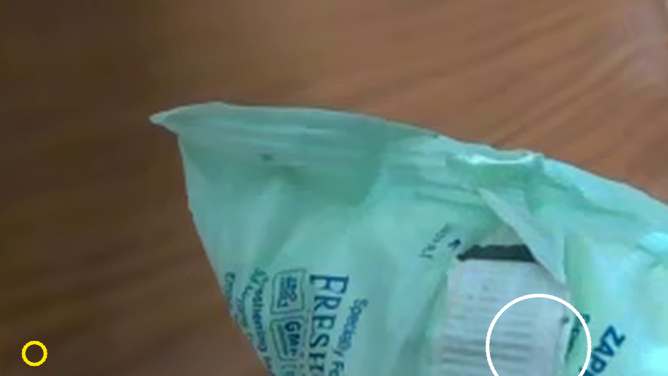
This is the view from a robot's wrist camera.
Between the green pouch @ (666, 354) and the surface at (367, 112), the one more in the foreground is the green pouch @ (666, 354).
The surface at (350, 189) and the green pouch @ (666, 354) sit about 0.035 m from each other.
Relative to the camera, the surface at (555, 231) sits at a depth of 0.072 m.
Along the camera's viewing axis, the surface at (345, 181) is 0.085 m out.
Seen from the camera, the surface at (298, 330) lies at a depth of 0.081 m.
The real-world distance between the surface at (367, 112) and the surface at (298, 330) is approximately 0.155 m.
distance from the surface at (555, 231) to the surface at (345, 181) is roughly 0.023 m
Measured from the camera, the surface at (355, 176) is 0.084 m away.
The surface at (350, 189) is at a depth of 0.084 m.
